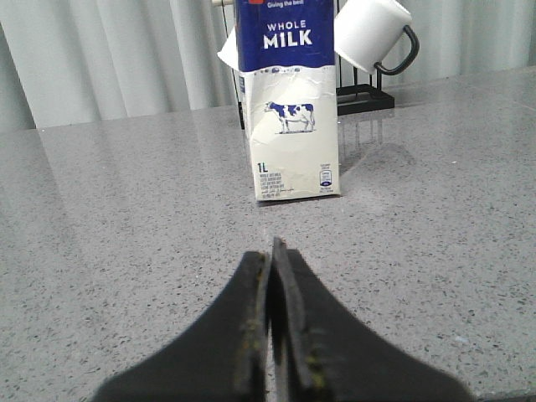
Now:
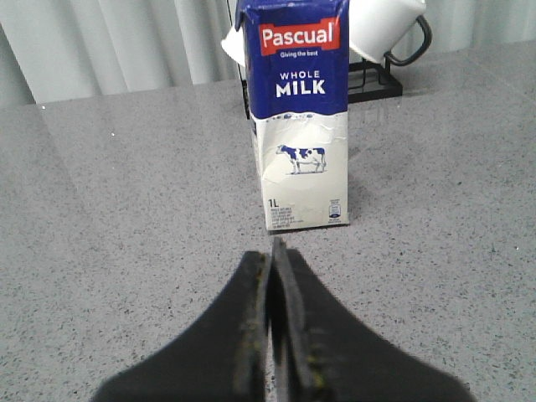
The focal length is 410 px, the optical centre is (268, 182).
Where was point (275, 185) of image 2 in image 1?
[263, 146]
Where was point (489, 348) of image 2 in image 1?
[495, 281]
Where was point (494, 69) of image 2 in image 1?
[483, 87]
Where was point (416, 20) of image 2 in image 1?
[403, 30]
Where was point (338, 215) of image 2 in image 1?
[330, 183]
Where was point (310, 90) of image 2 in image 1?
[297, 42]
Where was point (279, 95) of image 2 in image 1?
[266, 46]
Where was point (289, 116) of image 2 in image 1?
[277, 70]
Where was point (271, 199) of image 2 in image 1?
[260, 163]
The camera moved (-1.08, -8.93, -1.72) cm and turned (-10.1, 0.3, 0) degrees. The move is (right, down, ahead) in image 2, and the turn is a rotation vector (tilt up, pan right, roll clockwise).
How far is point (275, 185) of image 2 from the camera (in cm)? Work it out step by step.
In image 1: (263, 146)
Lens distortion: small
With the camera's turn undone = (263, 146) rotated by (10.1, -0.3, 0) degrees = (261, 71)
Shift in y = 71 − 185 = -114 px
Pixels from centre = 71 − 182 = -111 px
Depth = (focal length × move down − pixels from centre × move ahead) / shift = (410 × (-8.93) − (-111) × (-1.72)) / (-114) = (-3661.3 − 190.92) / (-114) = -3852.22 / (-114) = 33.8 cm
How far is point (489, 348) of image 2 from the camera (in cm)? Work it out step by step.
In image 1: (495, 281)
Lens distortion: small
With the camera's turn undone = (495, 281) rotated by (10.1, -0.3, 0) degrees = (486, 207)
Shift in y = 207 − 348 = -141 px
Pixels from centre = 207 − 182 = 25 px
Depth = (focal length × move down − pixels from centre × move ahead) / shift = (410 × (-8.93) − 25 × (-1.72)) / (-141) = (-3661.3 − (-43)) / (-141) = -3618.3 / (-141) = 25.7 cm
